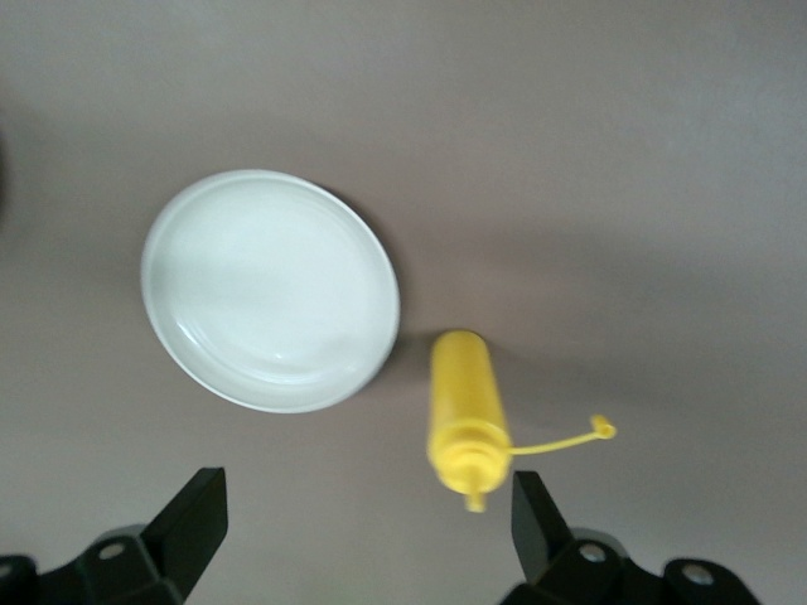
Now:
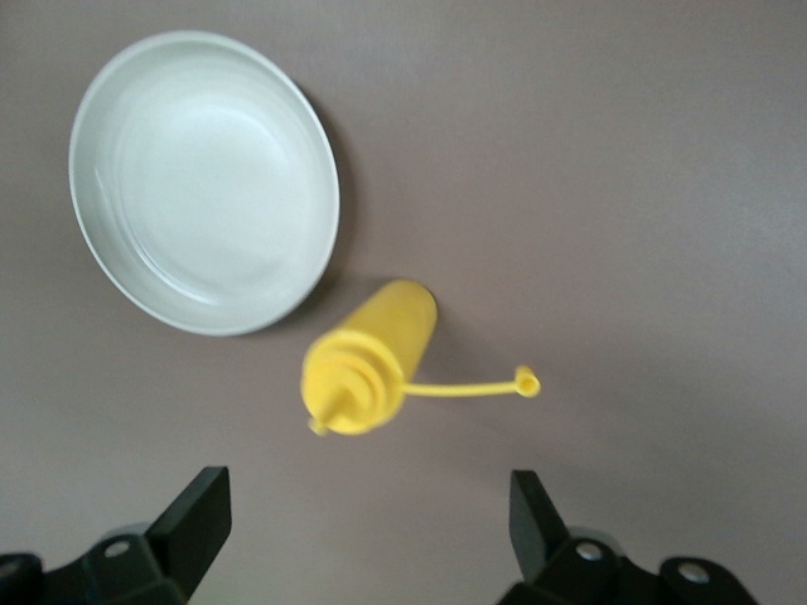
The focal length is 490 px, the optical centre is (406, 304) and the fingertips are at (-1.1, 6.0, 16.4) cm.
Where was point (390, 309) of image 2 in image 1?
[467, 375]
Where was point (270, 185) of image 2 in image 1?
[327, 279]
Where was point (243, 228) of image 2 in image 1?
[311, 317]
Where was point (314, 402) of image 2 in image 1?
[456, 482]
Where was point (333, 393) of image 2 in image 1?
[466, 471]
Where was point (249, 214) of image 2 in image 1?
[313, 305]
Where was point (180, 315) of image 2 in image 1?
[273, 401]
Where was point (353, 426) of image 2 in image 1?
[483, 489]
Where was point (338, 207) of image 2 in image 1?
[395, 291]
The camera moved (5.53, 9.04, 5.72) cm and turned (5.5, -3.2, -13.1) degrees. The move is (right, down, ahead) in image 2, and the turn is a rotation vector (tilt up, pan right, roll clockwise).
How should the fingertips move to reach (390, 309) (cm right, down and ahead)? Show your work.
Same point in image 1: (467, 375)
Lens distortion: small
Corrected for the turn = (467, 375) rotated by (-5.5, 3.2, 13.1) degrees = (473, 440)
Shift in y = 440 - 309 = 131 px
Pixels from centre = 440 - 304 = 136 px
Depth = (focal length * move down - pixels from centre * move ahead) / shift = (490 * 9.04 - 136 * 5.72) / 131 = (4429.6 - 777.92) / 131 = 3651.68 / 131 = 27.9 cm
Right of the camera = (x - centre x) * depth / focal length = (390 - 406) * 27.9 / 490 = -0.9 cm
Down from the camera = (y - centre y) * depth / focal length = (309 - 304) * 27.9 / 490 = 0.3 cm
Offset = (right, down, depth) - fingertips = (-0.9, 0.3, 27.9) - (-1.1, 6.0, 16.4) = (0.2, -5.7, 11.5) cm
Between the fingers? no
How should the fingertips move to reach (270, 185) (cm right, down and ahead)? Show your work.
Same point in image 1: (327, 279)
Lens distortion: small
Corrected for the turn = (327, 279) rotated by (-5.5, 3.2, 13.1) degrees = (357, 312)
Shift in y = 312 - 185 = 127 px
Pixels from centre = 312 - 304 = 8 px
Depth = (focal length * move down - pixels from centre * move ahead) / shift = (490 * 9.04 - 8 * 5.72) / 127 = (4429.6 - 45.76) / 127 = 4383.84 / 127 = 34.5 cm
Right of the camera = (x - centre x) * depth / focal length = (270 - 406) * 34.5 / 490 = -9.6 cm
Down from the camera = (y - centre y) * depth / focal length = (185 - 304) * 34.5 / 490 = -8.4 cm
Offset = (right, down, depth) - fingertips = (-9.6, -8.4, 34.5) - (-1.1, 6.0, 16.4) = (-8.5, -14.4, 18.1) cm
Between the fingers? no
